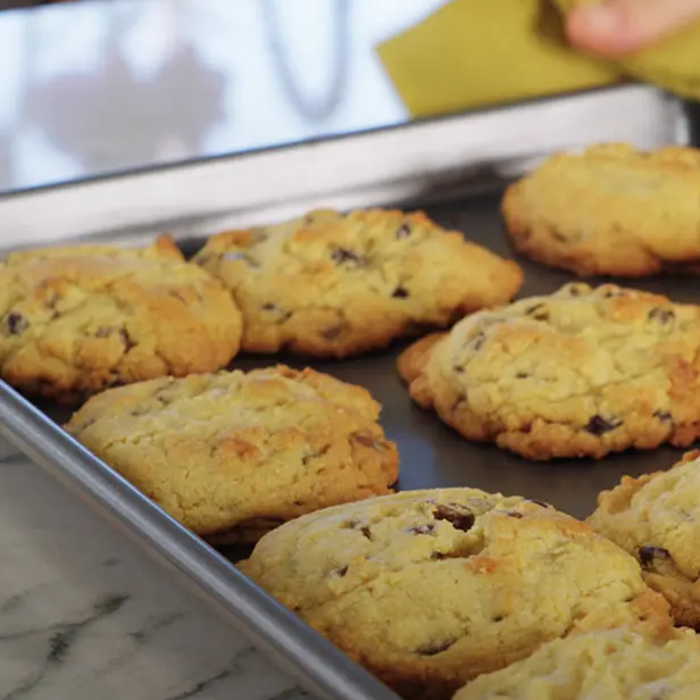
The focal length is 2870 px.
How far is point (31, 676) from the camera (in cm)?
60.1
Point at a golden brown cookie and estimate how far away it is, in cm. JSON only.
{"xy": [448, 584], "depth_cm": 59.4}
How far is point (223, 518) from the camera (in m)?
0.673
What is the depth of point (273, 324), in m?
0.787
